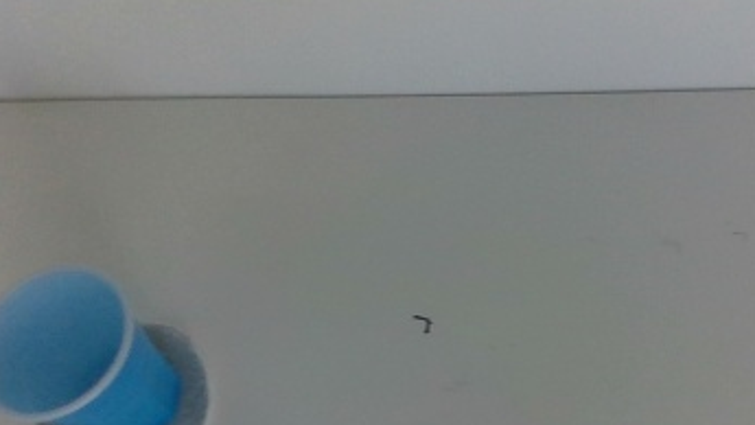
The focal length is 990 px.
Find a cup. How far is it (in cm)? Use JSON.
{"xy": [73, 371], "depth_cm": 43.6}
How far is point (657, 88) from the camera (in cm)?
53.9
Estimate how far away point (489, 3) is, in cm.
48.2
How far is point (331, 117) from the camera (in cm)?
54.7
